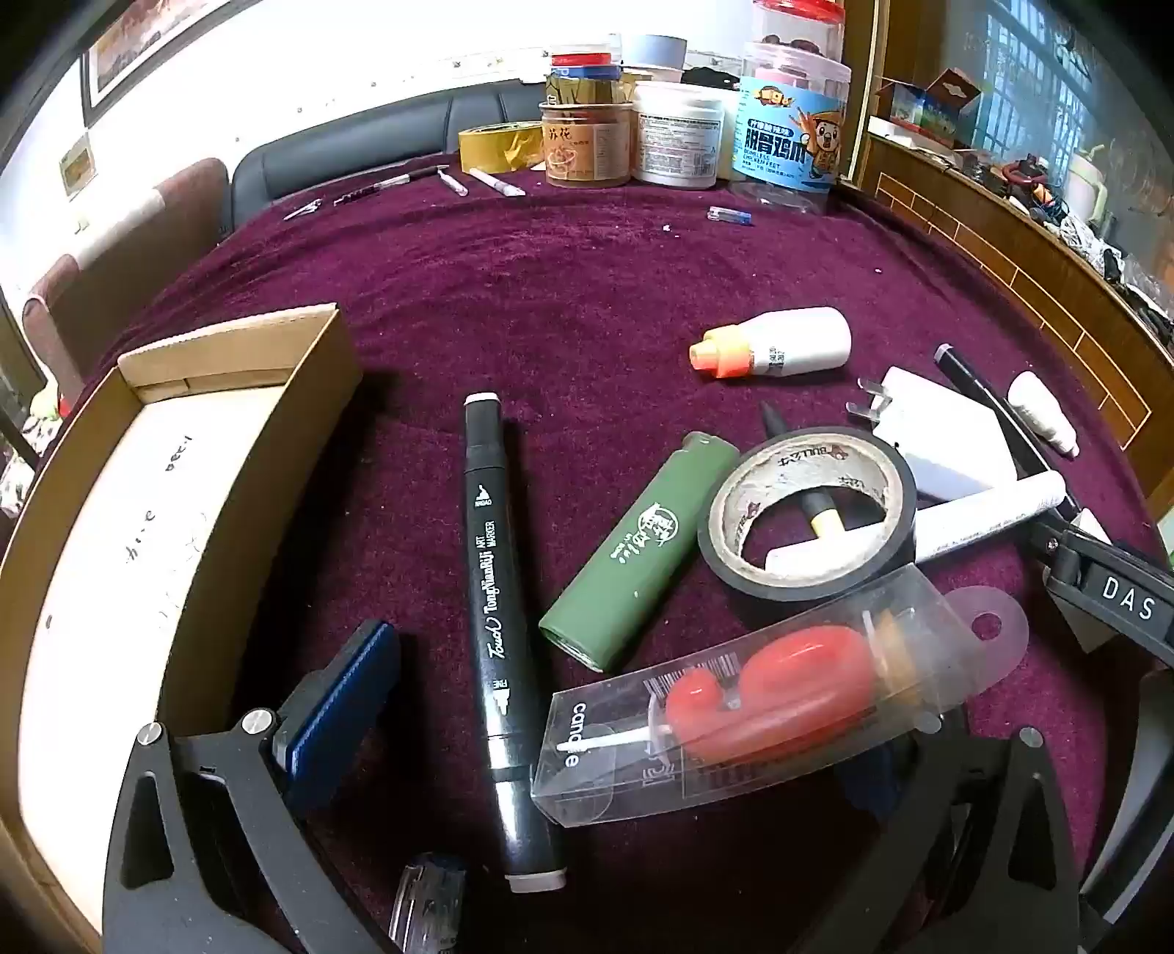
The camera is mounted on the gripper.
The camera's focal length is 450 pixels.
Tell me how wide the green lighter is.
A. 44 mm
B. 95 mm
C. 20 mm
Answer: C
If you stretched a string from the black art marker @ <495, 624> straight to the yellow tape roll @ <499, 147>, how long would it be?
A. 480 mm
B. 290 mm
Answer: A
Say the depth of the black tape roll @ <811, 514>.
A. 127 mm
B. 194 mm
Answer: A
